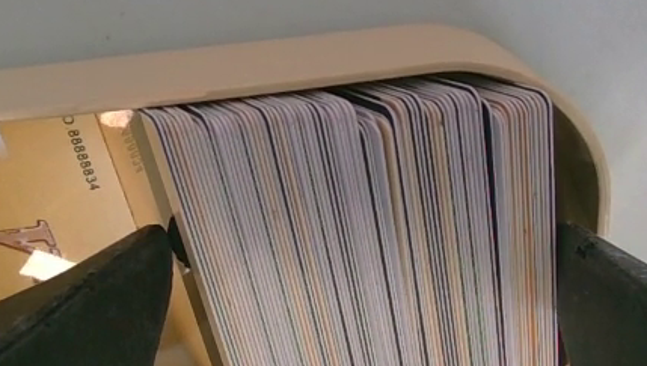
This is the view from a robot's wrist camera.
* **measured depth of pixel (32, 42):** 167 mm.
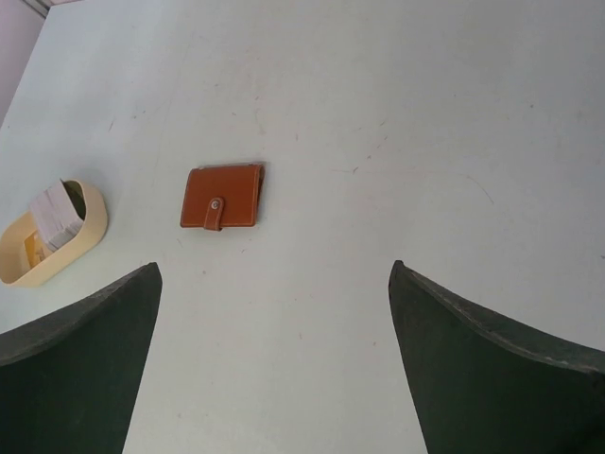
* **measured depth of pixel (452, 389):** 99 mm.
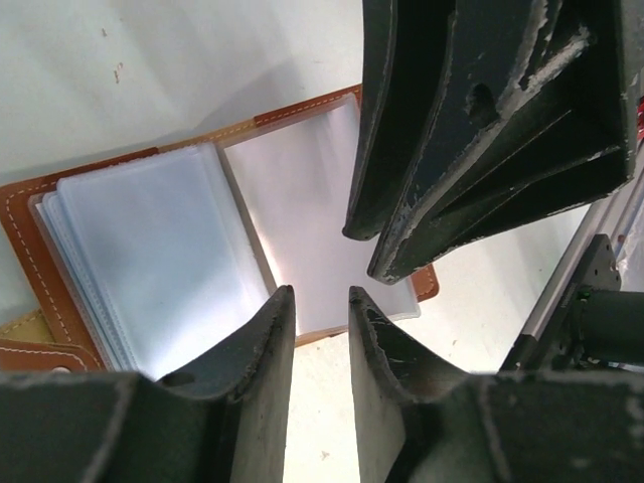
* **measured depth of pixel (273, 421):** 87 mm.
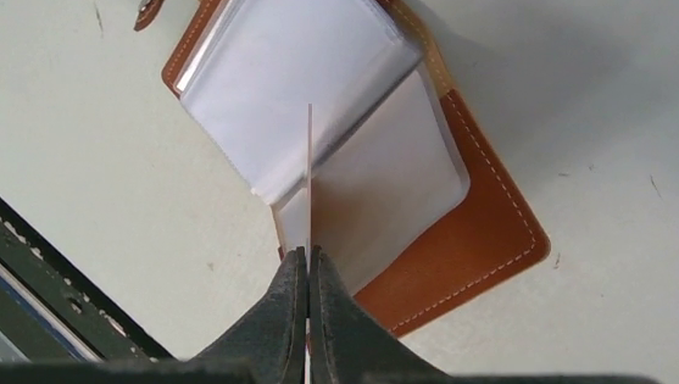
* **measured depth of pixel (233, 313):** 282 mm.
